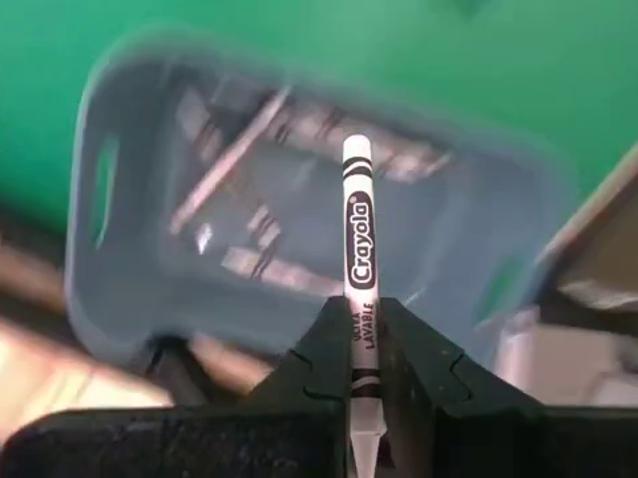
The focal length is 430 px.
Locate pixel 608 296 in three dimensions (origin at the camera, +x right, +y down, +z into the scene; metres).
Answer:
(0.211, 0.042, 0.308)

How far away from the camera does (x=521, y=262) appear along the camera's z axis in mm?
291

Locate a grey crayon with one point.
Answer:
(358, 267)

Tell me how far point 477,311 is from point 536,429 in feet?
0.938

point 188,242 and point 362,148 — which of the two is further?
point 188,242

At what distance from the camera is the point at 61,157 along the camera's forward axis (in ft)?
0.798

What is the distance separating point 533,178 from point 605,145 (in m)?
0.047

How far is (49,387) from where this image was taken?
0.295 metres

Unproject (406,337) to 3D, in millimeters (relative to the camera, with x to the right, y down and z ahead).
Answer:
(16, 19, 81)

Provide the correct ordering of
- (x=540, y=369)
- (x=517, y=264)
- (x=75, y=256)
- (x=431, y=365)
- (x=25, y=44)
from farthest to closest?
(x=540, y=369) → (x=517, y=264) → (x=25, y=44) → (x=75, y=256) → (x=431, y=365)

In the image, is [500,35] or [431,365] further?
[500,35]

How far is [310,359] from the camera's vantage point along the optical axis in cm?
7.2

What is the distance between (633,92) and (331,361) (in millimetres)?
279

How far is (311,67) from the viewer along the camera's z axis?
0.764 feet

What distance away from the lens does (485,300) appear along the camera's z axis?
300mm

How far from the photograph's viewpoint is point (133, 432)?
1.38 inches

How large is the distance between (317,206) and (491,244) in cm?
12.0

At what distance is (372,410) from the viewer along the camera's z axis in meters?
0.090
